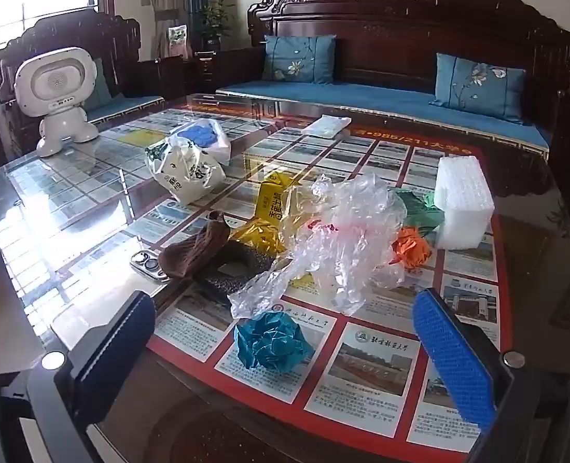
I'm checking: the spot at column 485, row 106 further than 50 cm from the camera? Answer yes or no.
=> Yes.
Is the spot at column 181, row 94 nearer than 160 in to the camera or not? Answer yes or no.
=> Yes.
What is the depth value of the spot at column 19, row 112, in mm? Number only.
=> 990
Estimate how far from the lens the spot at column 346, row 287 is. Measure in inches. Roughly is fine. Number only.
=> 9
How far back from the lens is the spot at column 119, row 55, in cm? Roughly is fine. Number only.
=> 171
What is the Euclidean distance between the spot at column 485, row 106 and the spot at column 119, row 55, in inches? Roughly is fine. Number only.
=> 89
